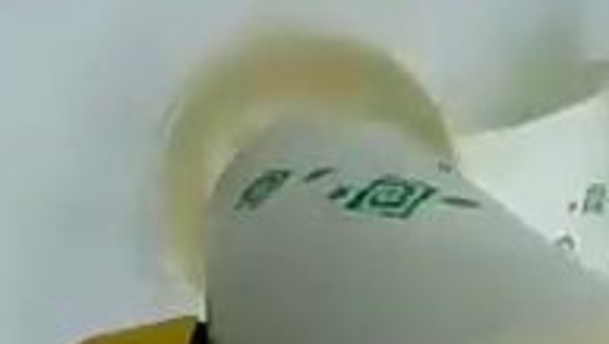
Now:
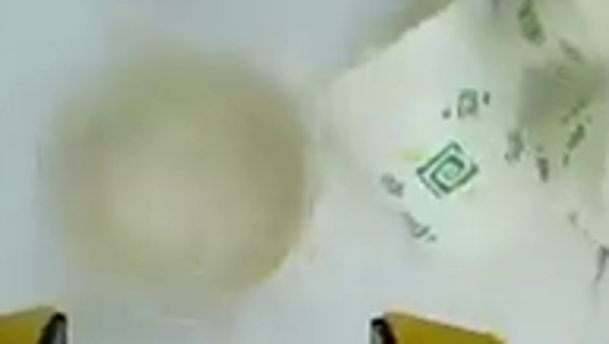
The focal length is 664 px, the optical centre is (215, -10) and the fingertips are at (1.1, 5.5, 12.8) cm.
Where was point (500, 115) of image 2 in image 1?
out of view
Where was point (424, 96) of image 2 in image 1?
[554, 182]
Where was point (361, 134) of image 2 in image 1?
[475, 198]
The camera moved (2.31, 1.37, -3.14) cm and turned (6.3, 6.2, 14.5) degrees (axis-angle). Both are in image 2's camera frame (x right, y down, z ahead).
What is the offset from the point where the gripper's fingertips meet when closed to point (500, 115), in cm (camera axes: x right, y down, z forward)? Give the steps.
Match in image 1: out of view, so can't triangulate
Depth by eye: about 20.6 cm
Right of the camera: about 9.6 cm
Down from the camera: about 4.2 cm
Offset = (right, down, depth) - fingertips = (9.6, 4.2, 20.6) - (1.1, 5.5, 12.8) = (8.5, -1.3, 7.8) cm
Between the fingers? no
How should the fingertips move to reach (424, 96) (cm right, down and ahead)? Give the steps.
Match in image 1: (554, 182)
Lens distortion: too large to triangulate
Depth by eye: about 20.5 cm
Right of the camera: about 6.7 cm
Down from the camera: about 3.4 cm
Offset = (right, down, depth) - fingertips = (6.7, 3.4, 20.5) - (1.1, 5.5, 12.8) = (5.6, -2.1, 7.7) cm
Between the fingers? no
